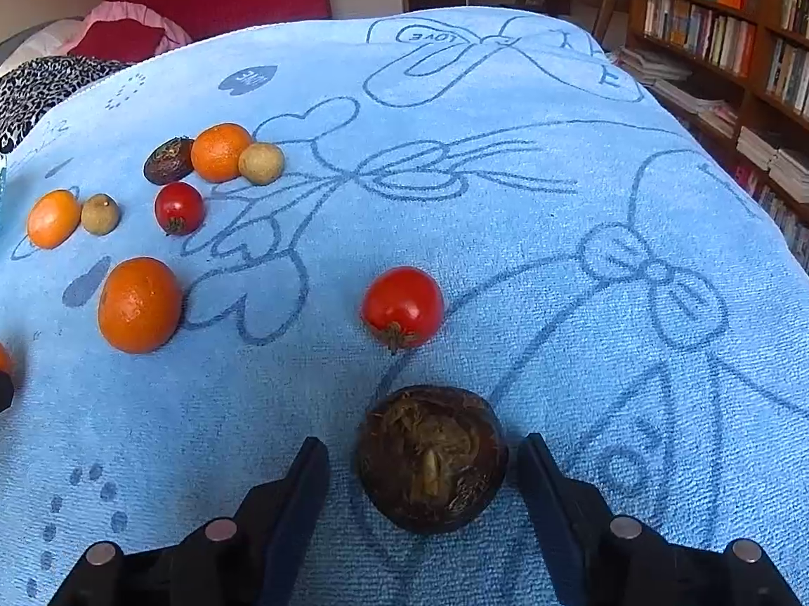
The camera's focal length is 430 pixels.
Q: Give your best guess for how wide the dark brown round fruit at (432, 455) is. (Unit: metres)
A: ~0.039 metres.
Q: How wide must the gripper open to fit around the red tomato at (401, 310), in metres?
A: ~0.026 metres.
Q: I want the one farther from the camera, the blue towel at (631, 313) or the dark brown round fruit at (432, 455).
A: The blue towel.
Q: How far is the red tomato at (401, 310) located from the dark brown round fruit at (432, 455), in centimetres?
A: ~5.2 centimetres.
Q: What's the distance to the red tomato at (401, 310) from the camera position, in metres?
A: ~0.135 metres.
